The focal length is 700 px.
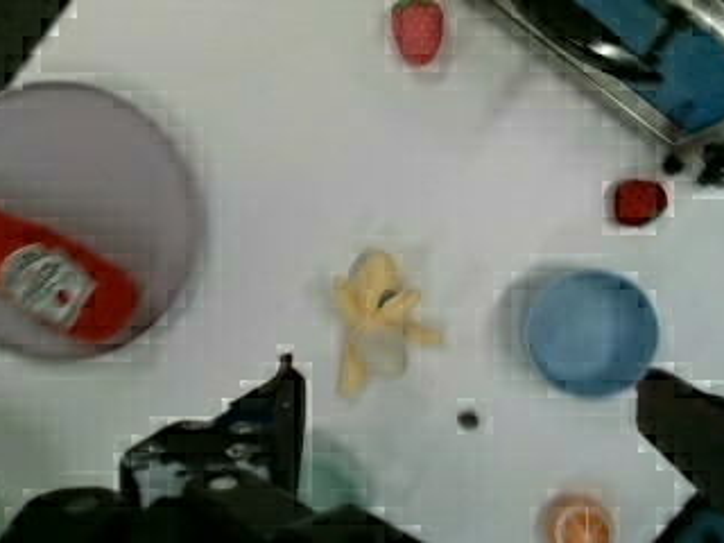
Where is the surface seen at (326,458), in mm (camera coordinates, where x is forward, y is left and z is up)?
(604, 30, -162)

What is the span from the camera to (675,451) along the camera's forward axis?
15.1cm

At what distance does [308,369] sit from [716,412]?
48.0cm

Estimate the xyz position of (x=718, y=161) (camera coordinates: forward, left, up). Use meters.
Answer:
(0.603, -0.300, 0.093)

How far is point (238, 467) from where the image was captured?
106 millimetres

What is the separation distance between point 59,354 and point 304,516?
54.6cm

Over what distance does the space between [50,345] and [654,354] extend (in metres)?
0.512

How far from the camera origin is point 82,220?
57.6cm

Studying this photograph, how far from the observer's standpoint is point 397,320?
23.78 inches

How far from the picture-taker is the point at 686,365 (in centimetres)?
63.0

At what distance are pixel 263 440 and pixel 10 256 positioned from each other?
47.1 centimetres

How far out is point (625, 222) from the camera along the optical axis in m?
0.619

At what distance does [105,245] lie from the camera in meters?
0.578

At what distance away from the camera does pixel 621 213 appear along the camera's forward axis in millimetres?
617

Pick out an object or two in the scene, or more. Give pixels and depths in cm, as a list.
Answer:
- banana [378, 320]: 60.3 cm
